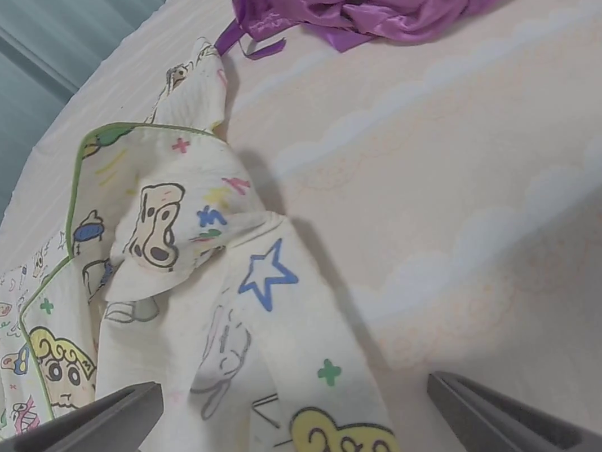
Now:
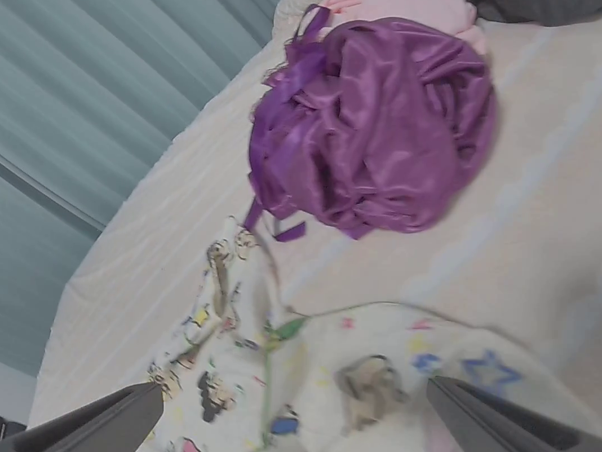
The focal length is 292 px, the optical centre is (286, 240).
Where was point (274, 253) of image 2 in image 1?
[240, 70]
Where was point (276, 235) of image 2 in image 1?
[249, 54]
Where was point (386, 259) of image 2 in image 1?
[371, 66]
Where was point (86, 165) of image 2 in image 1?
[70, 21]
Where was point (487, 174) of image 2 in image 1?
[510, 10]
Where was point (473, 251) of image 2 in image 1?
[482, 67]
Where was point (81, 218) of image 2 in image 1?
[57, 78]
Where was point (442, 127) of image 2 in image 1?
out of view
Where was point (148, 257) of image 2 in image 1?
[113, 100]
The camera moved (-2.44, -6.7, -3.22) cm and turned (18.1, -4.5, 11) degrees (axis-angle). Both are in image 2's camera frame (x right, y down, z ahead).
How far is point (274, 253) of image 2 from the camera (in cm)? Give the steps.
Same point in image 1: (240, 70)
Lens distortion: too large to triangulate
Depth ≈ 27.3 cm
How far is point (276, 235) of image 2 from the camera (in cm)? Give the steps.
Same point in image 1: (249, 54)
Lens distortion: too large to triangulate
Depth ≈ 28.3 cm
